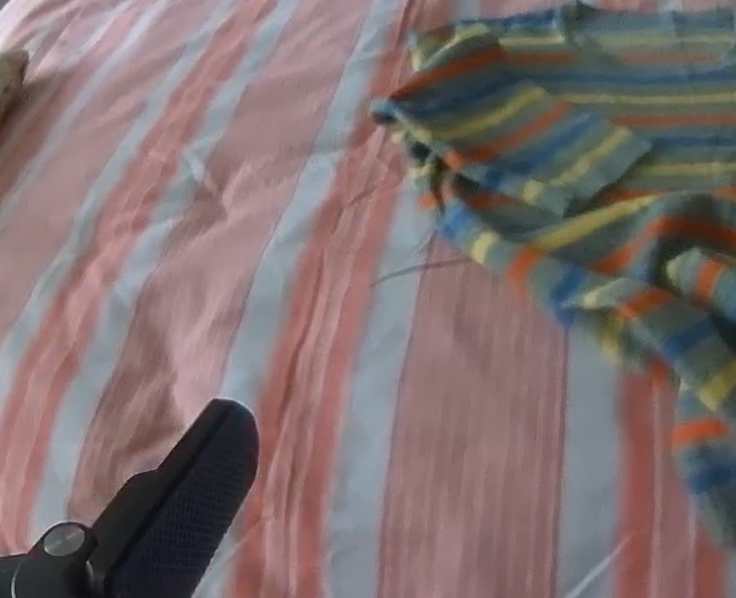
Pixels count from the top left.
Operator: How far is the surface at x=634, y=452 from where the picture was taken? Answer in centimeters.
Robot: 27.5 centimeters
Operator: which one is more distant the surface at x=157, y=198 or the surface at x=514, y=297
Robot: The surface at x=157, y=198
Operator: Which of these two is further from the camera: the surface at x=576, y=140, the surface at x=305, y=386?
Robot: The surface at x=576, y=140
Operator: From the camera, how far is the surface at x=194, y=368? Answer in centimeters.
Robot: 36.3 centimeters
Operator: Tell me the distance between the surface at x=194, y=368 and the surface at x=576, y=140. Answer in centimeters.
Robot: 28.9 centimeters
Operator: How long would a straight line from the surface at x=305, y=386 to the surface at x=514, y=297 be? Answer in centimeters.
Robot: 12.6 centimeters
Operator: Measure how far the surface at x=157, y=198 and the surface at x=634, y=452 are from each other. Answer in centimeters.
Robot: 37.2 centimeters
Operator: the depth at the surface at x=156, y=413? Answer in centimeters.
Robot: 35.0 centimeters
